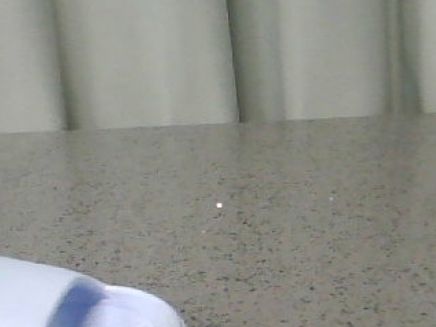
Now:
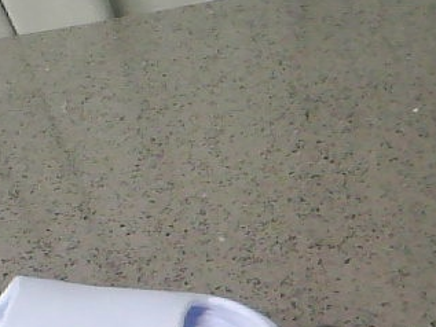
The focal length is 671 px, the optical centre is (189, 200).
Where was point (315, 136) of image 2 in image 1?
[237, 209]
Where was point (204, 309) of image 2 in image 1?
[99, 298]
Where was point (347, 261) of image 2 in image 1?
[252, 290]
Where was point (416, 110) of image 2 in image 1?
[331, 199]
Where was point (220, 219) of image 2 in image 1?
[133, 257]
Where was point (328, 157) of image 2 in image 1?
[246, 222]
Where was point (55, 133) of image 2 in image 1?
out of view
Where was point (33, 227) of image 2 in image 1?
out of view
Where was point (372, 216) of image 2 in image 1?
[281, 262]
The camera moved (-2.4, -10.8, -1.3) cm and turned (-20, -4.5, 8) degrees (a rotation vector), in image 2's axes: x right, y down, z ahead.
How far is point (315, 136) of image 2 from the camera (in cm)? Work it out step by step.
Same point in image 1: (237, 209)
Lens distortion: small
With the camera's turn undone = (237, 209) rotated by (20, 4.5, -8) degrees = (279, -46)
Shift in y = -46 - 136 = -182 px
Pixels from centre = -46 - 200 = -246 px
Depth = (focal length × move down - pixels from centre × move ahead) / shift = (671 × (-10.8) - (-246) × (-1.3)) / (-182) = (-7246.8 - 319.8) / (-182) = -7566.6 / (-182) = 41.6 cm
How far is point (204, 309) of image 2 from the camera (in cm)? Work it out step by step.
Same point in image 1: (99, 298)
Lens distortion: small
With the camera's turn undone = (99, 298) rotated by (20, 4.5, -8) degrees = (150, 70)
Shift in y = 70 - 309 = -239 px
Pixels from centre = 70 - 200 = -130 px
Depth = (focal length × move down - pixels from centre × move ahead) / shift = (671 × (-10.8) - (-130) × (-1.3)) / (-239) = (-7246.8 - 169) / (-239) = -7415.8 / (-239) = 31.0 cm
